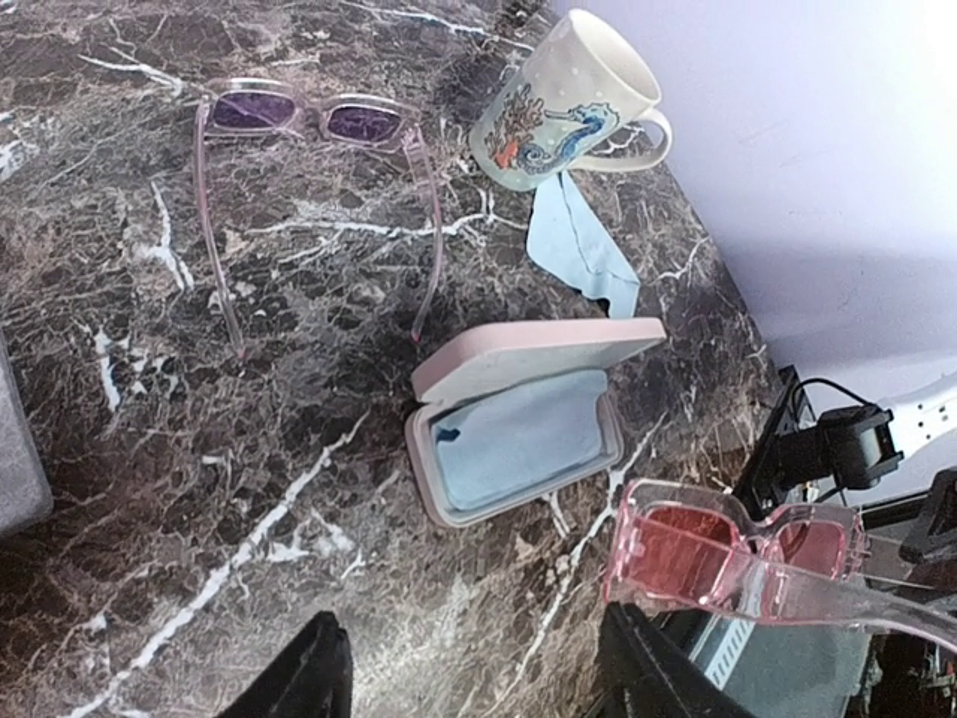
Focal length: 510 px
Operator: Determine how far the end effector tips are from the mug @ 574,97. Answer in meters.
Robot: 0.327
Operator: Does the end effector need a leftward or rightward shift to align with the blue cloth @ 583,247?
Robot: right
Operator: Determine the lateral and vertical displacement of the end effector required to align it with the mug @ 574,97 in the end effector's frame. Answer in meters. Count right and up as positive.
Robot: (0.070, 0.123)
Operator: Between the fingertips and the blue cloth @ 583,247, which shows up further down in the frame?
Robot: the fingertips
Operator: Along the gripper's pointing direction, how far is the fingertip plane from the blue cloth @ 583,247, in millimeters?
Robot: 374
